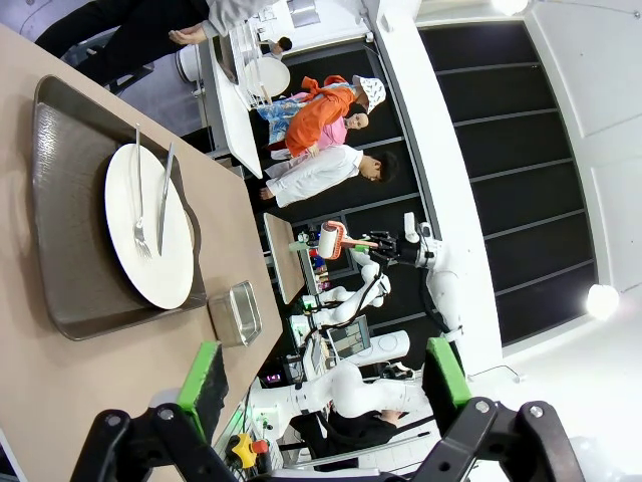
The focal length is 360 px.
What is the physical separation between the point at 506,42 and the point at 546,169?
201.8 cm

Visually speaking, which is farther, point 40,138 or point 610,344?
point 610,344

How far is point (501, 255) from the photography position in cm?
453.2

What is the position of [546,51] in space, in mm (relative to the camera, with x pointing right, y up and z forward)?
(3391, 2915, 4160)

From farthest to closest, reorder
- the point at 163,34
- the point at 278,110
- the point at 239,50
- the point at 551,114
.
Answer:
the point at 551,114 → the point at 278,110 → the point at 239,50 → the point at 163,34

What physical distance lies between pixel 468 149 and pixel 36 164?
493.9 cm

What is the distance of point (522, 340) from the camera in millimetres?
4564

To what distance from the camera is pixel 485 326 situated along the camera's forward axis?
4.561 metres

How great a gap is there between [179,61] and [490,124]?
156.20 inches

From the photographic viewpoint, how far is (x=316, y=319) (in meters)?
2.311

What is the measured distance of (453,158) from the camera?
450.2 cm

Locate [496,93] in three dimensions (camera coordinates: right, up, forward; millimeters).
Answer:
(2497, 2161, 4444)

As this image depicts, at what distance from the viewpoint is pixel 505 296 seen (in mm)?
4555

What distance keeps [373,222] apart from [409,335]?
1567 mm

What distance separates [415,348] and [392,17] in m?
4.590

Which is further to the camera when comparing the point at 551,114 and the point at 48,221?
the point at 551,114

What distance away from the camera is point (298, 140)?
2083mm

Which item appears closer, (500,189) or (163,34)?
(163,34)

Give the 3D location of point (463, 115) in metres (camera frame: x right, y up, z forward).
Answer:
(1.961, 1.774, 4.486)

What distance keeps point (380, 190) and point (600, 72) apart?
3.479m

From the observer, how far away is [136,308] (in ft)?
1.458

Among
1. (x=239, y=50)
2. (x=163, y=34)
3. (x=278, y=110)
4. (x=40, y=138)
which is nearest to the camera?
(x=40, y=138)

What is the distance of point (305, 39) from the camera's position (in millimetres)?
4568
